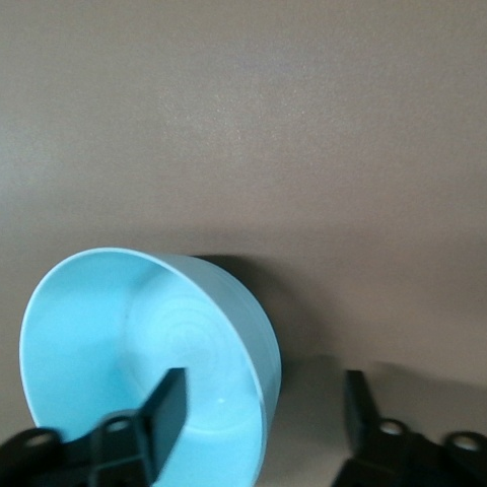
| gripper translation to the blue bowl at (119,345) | left by 8.2 centimeters; up by 0.1 centimeters; forward by 4.6 centimeters |
